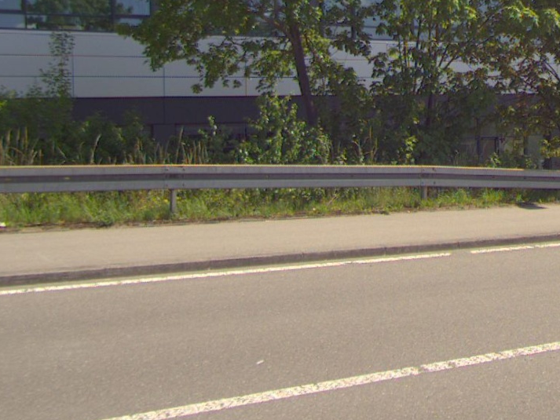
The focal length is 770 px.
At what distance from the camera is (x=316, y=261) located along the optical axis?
825 cm

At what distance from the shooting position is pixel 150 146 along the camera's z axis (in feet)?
40.7

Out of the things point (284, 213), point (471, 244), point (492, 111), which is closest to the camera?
point (471, 244)

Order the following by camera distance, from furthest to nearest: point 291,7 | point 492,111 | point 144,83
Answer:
1. point 144,83
2. point 492,111
3. point 291,7

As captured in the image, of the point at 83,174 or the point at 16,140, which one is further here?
the point at 16,140

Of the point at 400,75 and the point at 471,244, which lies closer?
the point at 471,244

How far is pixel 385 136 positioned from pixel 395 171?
1.59 meters

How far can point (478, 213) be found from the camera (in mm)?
11153

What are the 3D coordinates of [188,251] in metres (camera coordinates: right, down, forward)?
(-0.90, 0.39, 8.23)

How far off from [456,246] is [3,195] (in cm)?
596

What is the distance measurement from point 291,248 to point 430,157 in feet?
19.4

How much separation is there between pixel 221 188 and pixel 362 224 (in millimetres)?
2664

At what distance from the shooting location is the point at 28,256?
809 cm

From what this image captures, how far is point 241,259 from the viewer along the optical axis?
26.4 ft

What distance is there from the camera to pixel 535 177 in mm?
12948

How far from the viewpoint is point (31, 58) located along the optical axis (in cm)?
2413

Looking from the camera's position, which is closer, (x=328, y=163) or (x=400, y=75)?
(x=328, y=163)

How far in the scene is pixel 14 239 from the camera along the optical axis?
29.6 feet

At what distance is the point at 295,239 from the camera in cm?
902

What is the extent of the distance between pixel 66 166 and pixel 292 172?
3079 millimetres

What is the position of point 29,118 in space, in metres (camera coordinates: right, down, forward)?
(-4.03, -1.48, 13.28)

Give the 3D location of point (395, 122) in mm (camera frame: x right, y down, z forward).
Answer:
(2022, -1463, 13327)

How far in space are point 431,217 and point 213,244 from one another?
347 centimetres
